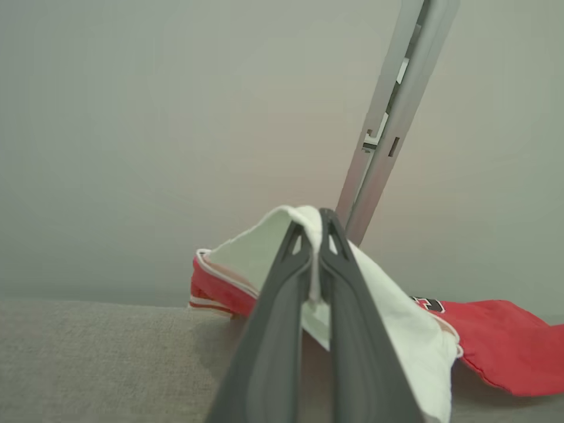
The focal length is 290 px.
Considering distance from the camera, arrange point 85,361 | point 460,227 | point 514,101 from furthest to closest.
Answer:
1. point 460,227
2. point 514,101
3. point 85,361

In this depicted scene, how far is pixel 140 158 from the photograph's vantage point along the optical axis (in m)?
0.422

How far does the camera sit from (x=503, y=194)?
1.771 feet

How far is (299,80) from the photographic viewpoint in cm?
39.4

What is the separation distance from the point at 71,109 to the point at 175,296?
0.346 meters

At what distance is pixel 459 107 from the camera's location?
0.441 meters

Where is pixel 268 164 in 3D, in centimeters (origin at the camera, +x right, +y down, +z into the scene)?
(-1.9, -7.6, 44.9)

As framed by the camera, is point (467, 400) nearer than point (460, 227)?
Yes

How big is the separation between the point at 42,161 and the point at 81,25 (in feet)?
0.629

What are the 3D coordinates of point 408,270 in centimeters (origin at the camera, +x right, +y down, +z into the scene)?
(28.2, 13.0, 60.8)

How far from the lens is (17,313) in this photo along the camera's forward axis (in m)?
0.218

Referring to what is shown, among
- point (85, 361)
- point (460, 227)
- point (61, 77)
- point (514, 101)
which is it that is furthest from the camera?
point (460, 227)

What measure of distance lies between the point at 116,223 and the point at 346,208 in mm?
380

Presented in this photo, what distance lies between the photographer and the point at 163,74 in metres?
0.371

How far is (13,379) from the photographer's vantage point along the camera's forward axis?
0.173 meters

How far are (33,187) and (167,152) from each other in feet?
0.644

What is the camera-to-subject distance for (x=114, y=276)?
509 millimetres

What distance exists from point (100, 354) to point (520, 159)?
0.693 meters

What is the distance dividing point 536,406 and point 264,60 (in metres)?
0.466

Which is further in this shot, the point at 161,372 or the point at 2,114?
the point at 2,114

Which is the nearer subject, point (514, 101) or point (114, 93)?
point (114, 93)

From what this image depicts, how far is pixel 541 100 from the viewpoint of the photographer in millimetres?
452

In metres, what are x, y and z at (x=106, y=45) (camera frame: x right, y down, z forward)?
(-0.212, -0.201, 0.347)
